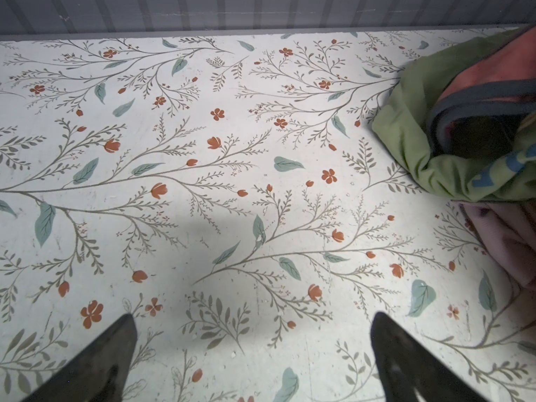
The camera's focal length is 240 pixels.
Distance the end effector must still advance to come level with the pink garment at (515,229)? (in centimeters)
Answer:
10.7 cm.
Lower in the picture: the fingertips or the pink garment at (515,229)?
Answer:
The fingertips.
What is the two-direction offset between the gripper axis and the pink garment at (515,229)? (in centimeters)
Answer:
23.4 cm to the right, 3.3 cm down.
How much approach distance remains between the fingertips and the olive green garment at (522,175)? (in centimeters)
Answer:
10.9 cm.
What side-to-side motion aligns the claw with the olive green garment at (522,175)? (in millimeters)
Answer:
218 mm to the right.
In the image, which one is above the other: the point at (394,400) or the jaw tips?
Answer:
The jaw tips.
